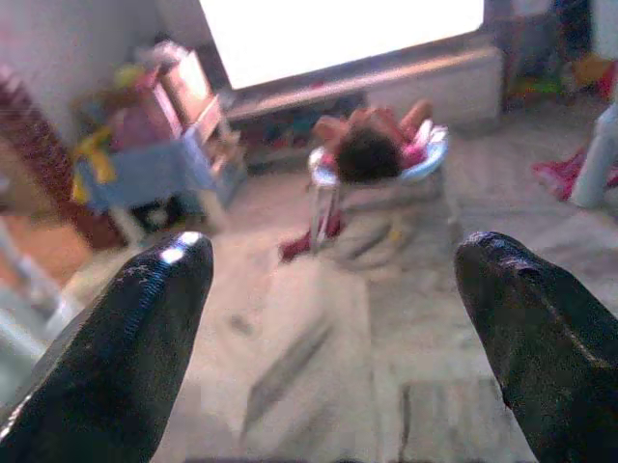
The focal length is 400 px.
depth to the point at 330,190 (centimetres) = 121.3
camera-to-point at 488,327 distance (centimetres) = 8.6
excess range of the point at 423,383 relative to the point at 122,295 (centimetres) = 79.0
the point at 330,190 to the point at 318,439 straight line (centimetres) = 69.9
